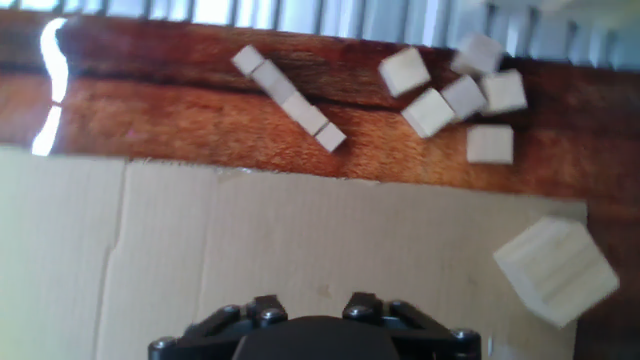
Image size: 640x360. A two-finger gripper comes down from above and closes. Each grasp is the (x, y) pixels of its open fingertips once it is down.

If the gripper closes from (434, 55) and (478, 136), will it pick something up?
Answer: No

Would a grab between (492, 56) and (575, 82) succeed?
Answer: No

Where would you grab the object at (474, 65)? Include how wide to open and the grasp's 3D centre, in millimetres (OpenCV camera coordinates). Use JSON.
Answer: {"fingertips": [[472, 31], [516, 116]], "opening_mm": 89, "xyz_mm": [159, -95, 422]}

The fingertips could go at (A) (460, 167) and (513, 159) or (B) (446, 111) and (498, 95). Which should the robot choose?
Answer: A

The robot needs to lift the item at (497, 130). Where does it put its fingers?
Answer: [[449, 173], [526, 127]]

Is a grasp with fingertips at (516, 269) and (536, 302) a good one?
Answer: No

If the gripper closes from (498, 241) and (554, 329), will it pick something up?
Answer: Yes

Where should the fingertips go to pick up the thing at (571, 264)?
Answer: [[501, 241], [553, 327]]

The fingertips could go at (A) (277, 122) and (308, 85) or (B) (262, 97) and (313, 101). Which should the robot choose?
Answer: A

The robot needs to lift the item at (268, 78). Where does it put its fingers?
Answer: [[274, 118], [306, 85]]

